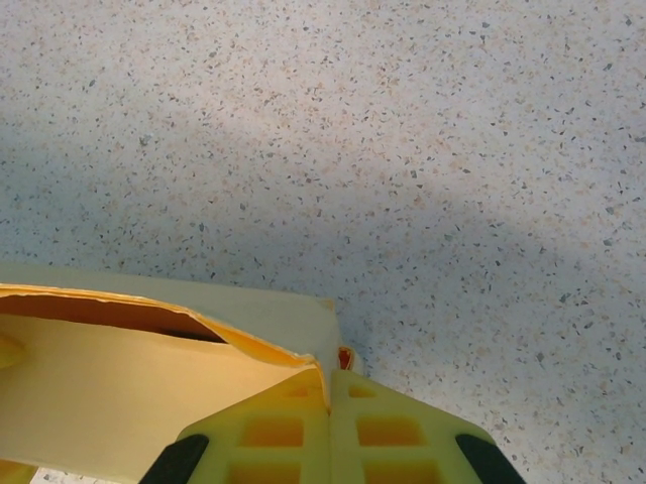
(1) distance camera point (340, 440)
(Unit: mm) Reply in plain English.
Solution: From the viewpoint of this photo, point (340, 440) is 62 mm away.
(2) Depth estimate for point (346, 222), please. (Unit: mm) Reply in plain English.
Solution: From the lens, point (346, 222) is about 217 mm away.
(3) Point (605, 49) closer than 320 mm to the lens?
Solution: yes
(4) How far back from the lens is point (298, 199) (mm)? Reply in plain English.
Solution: Point (298, 199) lies at roughly 224 mm from the camera.
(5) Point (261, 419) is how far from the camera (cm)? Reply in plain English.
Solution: Looking through the camera, point (261, 419) is about 7.1 cm away.
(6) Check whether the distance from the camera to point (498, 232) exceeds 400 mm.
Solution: no
